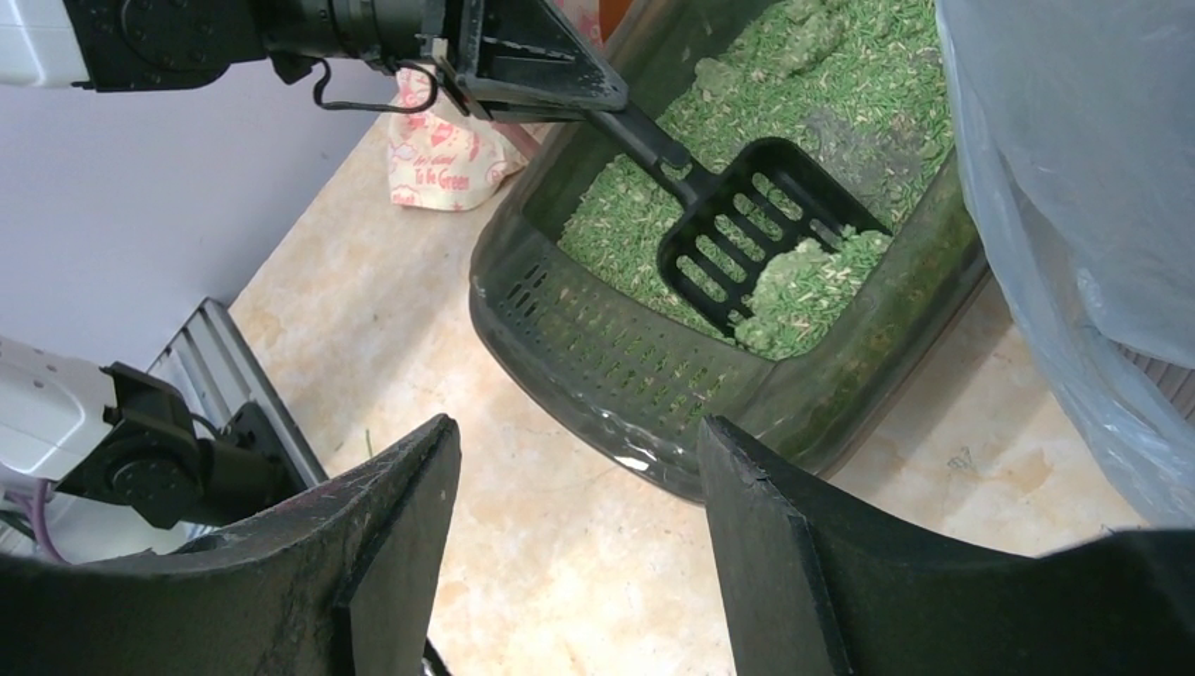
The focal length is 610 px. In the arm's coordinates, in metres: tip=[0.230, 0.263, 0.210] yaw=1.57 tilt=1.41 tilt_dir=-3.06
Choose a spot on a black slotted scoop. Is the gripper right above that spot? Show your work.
Black slotted scoop: at (765, 204)
Where the gripper would land: (771, 560)
Error right in the picture ≈ 0.033 m
Error up in the picture ≈ 0.178 m
Picture right, in the arm's axes = (cos(yaw), sin(yaw)) = (cos(1.57), sin(1.57)) = (0.001, 1.000)
Picture up, in the arm's axes = (-sin(yaw), cos(yaw)) = (-1.000, 0.001)
Move = error right * picture right + error up * picture up = 0.033 * (0.001, 1.000) + 0.178 * (-1.000, 0.001) = (-0.178, 0.033) m
Target = tip + move = (0.230, 0.263) + (-0.178, 0.033) = (0.052, 0.296) m
Length of the move = sqrt((-0.178)^2 + 0.033^2) = 0.181 m
Lined up (within 0.02 m)? 0.181 >= 0.02, so no
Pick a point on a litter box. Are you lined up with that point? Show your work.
Litter box: at (620, 369)
Where the gripper would land: (771, 560)
Error right in the picture ≈ -0.045 m
Error up in the picture ≈ 0.081 m
Picture right, in the arm's axes = (cos(yaw), sin(yaw)) = (cos(1.57), sin(1.57)) = (0.001, 1.000)
Picture up, in the arm's axes = (-sin(yaw), cos(yaw)) = (-1.000, 0.001)
Move = error right * picture right + error up * picture up = -0.045 * (0.001, 1.000) + 0.081 * (-1.000, 0.001) = (-0.081, -0.045) m
Target = tip + move = (0.230, 0.263) + (-0.081, -0.045) = (0.149, 0.218) m
Length of the move = sqrt((-0.081)^2 + (-0.045)^2) = 0.093 m
Lined up (within 0.02 m)? 0.093 >= 0.02, so no
